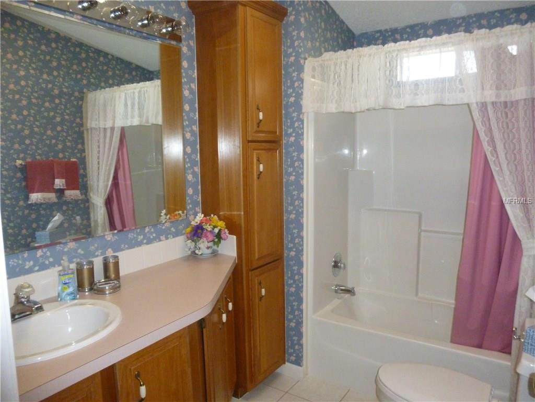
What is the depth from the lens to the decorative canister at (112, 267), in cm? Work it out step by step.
Opposite edges: (110, 254), (112, 280)
Real size across the view ≈ 11.6 cm
Size in pixels = √((112 − 110)² + (280 − 254)²) = 26 px
Focal length ≈ 390 px
Distance from the camera = focal length × real size / size in pixels = 390 × 11.6 / 26 = 174.0 cm
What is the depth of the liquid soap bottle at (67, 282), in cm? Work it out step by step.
Opposite edges: (65, 257), (65, 301)
Real size across the view ≈ 18.0 cm
Size in pixels = 301 − 257 = 44 px
Distance from the camera = focal length × real size / size in pixels = 390 × 18.0 / 44 = 159.5 cm
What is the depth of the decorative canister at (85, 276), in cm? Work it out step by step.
Opposite edges: (84, 259), (85, 292)
Real size across the view ≈ 14.1 cm
Size in pixels = √((85 − 84)² + (292 − 259)²) = 33 px
Distance from the camera = focal length × real size / size in pixels = 390 × 14.1 / 33 = 166.6 cm
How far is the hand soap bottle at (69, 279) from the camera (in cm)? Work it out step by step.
Opposite edges: (65, 257), (65, 301)
Real size across the view ≈ 17.9 cm
Size in pixels = 301 − 257 = 44 px
Distance from the camera = focal length × real size / size in pixels = 390 × 17.9 / 44 = 158.7 cm
